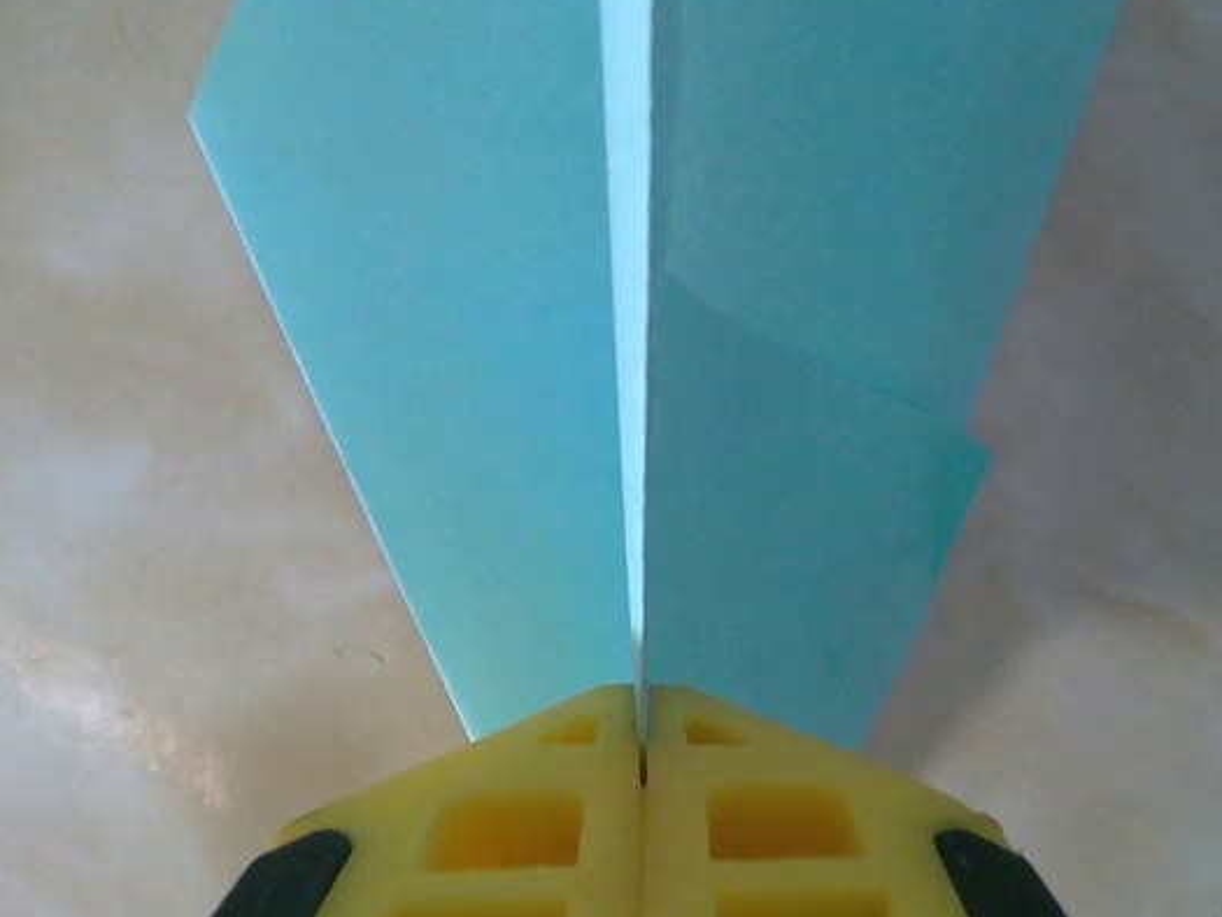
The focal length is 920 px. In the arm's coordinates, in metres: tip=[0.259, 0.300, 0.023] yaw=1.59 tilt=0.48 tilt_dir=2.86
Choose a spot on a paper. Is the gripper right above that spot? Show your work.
Paper: at (638, 145)
Going straight down, the gripper lands at: (616, 689)
Error right in the image ≈ 0.002 m
Error up in the image ≈ 0.064 m
Image right, in the arm's axes = (cos(yaw), sin(yaw)) = (cos(1.59), sin(1.59)) = (-0.019, 1.000)
Image up, in the arm's axes = (-sin(yaw), cos(yaw)) = (-1.000, -0.019)
Move = error right × image right + error up × image up = 0.002 × (-0.019, 1.000) + 0.064 × (-1.000, -0.019) = (-0.064, 0.001) m
New position = tip + move = (0.259, 0.300) + (-0.064, 0.001) = (0.195, 0.301) m
Distance to move = √((-0.064)² + 0.001²) = 0.064 m
Lined up (within 0.02 m)? 0.064 ≥ 0.02, so no
